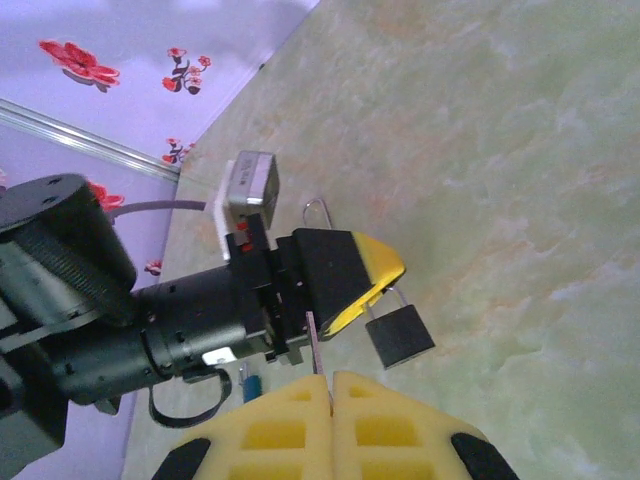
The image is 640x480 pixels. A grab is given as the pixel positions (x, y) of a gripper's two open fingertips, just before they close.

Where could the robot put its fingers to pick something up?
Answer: [[402, 277], [428, 413]]

